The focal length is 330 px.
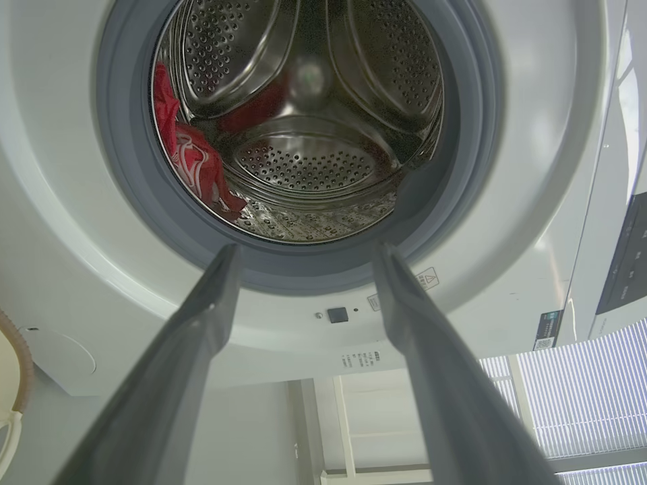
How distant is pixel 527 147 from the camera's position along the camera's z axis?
28.5 cm

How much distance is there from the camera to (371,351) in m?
0.412

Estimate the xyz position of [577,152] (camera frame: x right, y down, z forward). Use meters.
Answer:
(0.212, -0.075, 0.274)

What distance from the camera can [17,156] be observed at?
282 millimetres

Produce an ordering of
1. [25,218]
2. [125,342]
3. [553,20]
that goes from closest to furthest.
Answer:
[553,20] < [25,218] < [125,342]

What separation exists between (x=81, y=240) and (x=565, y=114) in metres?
0.470

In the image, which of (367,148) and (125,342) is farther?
(367,148)

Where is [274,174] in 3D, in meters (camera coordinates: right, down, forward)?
(-0.111, -0.154, 0.738)

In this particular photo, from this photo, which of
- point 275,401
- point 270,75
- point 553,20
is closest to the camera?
point 553,20

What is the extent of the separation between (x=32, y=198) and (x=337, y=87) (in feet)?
1.678

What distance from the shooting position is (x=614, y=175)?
0.286m

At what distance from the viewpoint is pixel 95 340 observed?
41.7 centimetres

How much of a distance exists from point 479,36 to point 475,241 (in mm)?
186

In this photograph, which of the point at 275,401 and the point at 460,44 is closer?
the point at 460,44

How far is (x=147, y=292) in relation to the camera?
38.1 centimetres

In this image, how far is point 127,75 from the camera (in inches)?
10.27

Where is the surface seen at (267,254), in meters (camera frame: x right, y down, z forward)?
(-0.070, 0.014, 0.408)

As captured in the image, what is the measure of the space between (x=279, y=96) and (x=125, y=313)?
470 millimetres

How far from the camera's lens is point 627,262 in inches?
13.59

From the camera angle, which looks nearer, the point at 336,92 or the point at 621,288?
the point at 621,288

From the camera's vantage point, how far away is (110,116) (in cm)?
27.7

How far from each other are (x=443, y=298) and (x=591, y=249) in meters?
0.151

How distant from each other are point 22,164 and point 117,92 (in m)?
0.119
